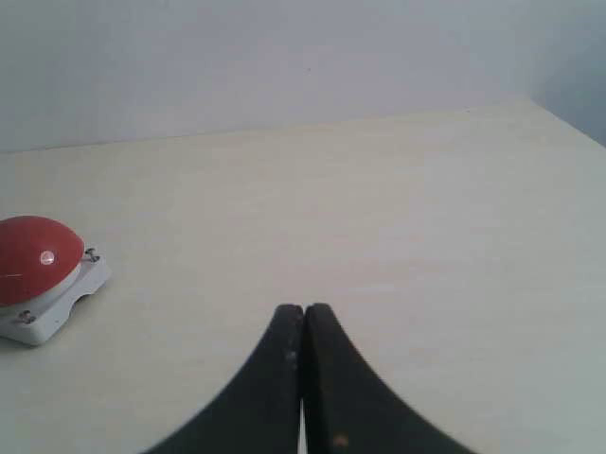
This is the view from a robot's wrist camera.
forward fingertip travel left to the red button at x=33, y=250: 0.21 m
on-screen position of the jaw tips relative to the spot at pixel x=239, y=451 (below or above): above
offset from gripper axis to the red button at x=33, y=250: left: 0.19 m; down: 0.07 m
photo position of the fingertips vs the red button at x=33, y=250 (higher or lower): lower
